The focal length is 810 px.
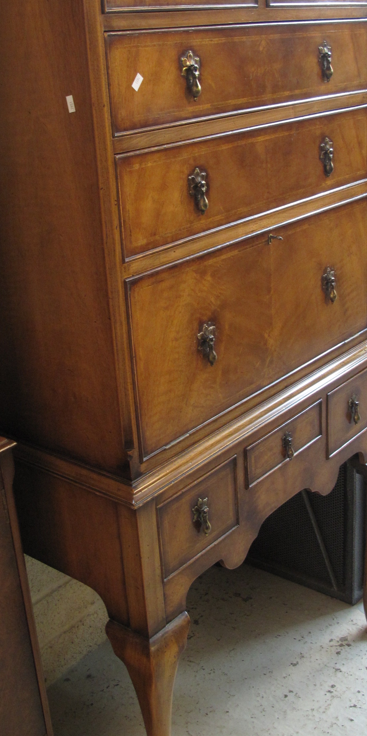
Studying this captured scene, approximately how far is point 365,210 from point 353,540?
102 cm

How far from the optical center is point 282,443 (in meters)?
1.92

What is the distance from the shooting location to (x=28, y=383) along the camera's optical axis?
1642 millimetres

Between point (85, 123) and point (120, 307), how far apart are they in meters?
0.31

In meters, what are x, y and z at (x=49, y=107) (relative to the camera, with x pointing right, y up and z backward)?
(-0.23, 0.44, -1.36)

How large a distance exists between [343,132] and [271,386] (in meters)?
0.65

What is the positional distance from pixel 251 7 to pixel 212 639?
180 cm

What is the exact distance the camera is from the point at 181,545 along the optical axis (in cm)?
165

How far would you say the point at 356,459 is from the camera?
7.61 ft

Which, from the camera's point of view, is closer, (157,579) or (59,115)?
(59,115)

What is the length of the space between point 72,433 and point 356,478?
116 centimetres

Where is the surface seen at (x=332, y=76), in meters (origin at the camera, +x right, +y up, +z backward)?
(0.35, 0.67, -1.88)

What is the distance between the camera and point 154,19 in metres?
1.36

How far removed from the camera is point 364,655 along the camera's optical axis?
2.40 m

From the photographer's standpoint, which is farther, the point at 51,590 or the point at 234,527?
the point at 51,590

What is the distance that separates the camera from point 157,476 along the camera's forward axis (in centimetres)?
154

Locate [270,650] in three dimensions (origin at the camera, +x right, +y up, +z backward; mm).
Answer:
(258, -844, -2445)

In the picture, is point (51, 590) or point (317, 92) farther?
point (51, 590)

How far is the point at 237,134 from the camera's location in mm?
1594

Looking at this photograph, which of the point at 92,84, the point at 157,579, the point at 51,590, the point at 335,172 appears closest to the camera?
the point at 92,84

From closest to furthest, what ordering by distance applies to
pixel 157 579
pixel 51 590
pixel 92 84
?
pixel 92 84 → pixel 157 579 → pixel 51 590

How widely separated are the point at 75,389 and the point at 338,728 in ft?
4.13

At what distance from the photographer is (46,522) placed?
5.73 ft
